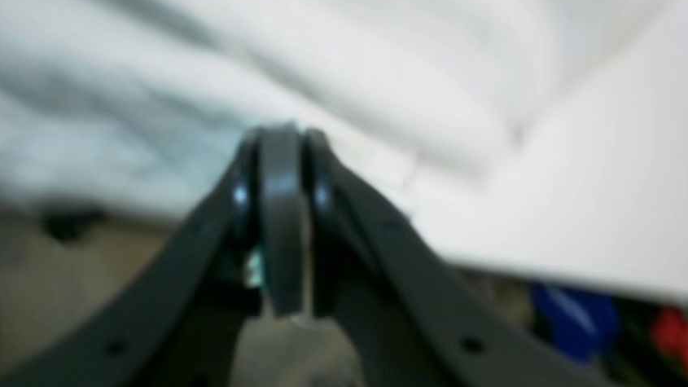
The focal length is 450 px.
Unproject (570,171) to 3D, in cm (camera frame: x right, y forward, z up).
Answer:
(8.1, 16.9, 0.8)

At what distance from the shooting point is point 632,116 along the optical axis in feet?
0.54

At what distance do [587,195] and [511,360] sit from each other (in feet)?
0.45

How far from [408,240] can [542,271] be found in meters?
0.13

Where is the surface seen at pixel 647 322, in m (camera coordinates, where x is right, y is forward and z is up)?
(0.171, 0.270, -0.073)

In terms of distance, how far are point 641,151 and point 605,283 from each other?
0.06 meters

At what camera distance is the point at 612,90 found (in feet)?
0.52

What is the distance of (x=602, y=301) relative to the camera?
29.4 cm

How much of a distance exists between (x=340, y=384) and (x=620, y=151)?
49.67 inches

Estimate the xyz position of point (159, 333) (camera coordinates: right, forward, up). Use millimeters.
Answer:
(-26, 59, -19)

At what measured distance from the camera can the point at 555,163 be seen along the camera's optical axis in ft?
0.54

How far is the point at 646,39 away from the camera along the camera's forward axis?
0.15 meters

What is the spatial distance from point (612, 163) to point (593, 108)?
0.03 m

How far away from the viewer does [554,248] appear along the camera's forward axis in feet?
0.61

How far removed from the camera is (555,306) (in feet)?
1.06

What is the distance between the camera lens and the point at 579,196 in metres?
0.18

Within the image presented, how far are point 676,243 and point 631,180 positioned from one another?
50 millimetres

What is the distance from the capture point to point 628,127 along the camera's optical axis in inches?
6.56
